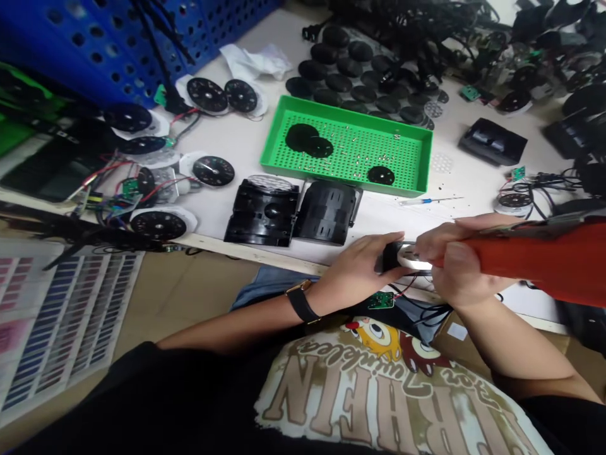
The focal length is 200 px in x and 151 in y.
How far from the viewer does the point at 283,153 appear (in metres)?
0.322

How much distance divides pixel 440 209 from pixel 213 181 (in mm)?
342

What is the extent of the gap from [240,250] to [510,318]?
327 mm

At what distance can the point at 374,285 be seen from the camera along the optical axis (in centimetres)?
22.7

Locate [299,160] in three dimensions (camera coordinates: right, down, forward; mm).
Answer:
(-4, -135, 319)

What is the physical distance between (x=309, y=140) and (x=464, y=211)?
0.304m

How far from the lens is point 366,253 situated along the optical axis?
8.63 inches

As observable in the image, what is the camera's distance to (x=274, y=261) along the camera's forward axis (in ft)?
0.943

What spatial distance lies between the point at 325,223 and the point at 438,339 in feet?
1.789

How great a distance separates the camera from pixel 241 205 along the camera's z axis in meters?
0.289

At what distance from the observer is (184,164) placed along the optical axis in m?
0.286

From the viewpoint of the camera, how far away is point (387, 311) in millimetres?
334

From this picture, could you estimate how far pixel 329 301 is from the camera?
0.759ft

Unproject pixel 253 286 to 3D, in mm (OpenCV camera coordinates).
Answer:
(-100, 169, 471)

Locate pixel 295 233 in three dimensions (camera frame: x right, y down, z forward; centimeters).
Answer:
(-0.7, 1.1, 27.6)

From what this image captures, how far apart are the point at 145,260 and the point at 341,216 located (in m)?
1.027

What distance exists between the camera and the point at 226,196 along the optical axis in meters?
0.315

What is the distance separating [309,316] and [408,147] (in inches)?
14.67
